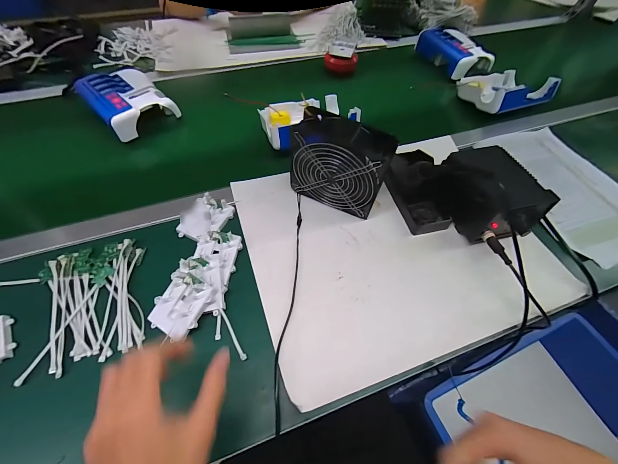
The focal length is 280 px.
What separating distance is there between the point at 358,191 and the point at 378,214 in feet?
0.299

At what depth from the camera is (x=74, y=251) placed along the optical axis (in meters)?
0.421

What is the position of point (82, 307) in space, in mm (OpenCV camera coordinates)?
(-314, 104, 384)

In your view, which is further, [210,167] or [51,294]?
[210,167]

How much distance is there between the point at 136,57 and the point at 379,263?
806 mm

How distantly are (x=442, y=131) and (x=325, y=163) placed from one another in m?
0.506

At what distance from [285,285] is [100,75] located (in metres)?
0.589

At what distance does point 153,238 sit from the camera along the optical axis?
442mm

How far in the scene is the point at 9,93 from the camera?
624 mm

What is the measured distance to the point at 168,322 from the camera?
0.368m

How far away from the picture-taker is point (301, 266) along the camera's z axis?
0.440 metres

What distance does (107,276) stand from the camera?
40.3 cm

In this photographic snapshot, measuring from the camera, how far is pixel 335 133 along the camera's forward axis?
40.5 centimetres

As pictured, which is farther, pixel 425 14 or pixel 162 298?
pixel 425 14

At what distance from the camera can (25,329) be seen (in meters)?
0.363

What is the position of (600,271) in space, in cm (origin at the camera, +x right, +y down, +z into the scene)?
(45.4, 6.2, 43.3)

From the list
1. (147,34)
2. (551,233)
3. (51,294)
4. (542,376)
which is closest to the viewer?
(51,294)

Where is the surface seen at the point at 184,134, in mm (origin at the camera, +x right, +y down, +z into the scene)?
(-292, -227, 647)

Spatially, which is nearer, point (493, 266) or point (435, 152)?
point (493, 266)

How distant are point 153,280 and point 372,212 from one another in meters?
0.373

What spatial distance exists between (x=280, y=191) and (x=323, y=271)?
0.175 metres

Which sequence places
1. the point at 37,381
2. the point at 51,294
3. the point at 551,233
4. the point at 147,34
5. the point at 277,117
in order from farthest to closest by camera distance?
the point at 147,34 > the point at 277,117 > the point at 551,233 > the point at 51,294 > the point at 37,381

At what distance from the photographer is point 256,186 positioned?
0.517 m
